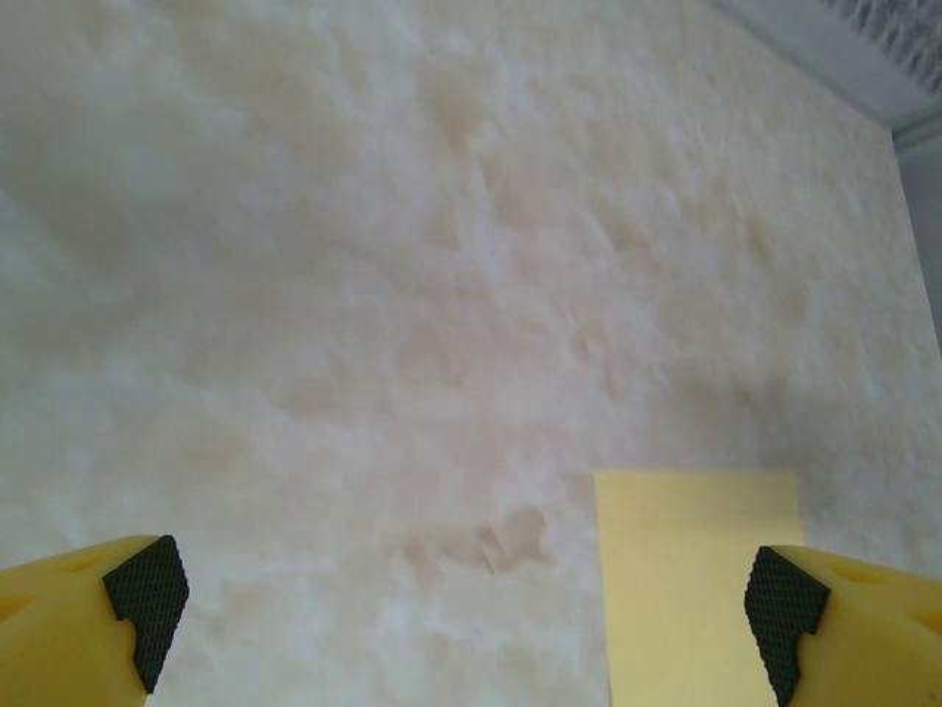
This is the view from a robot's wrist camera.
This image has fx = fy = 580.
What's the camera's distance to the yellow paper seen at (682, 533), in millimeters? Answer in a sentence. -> The camera is 329 millimeters from the yellow paper seen at (682, 533).
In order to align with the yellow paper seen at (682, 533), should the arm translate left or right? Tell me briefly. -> Hmm, right.
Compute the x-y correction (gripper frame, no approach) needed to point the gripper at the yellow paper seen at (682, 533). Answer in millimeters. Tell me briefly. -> It's 124 millimeters right and 162 millimeters down.
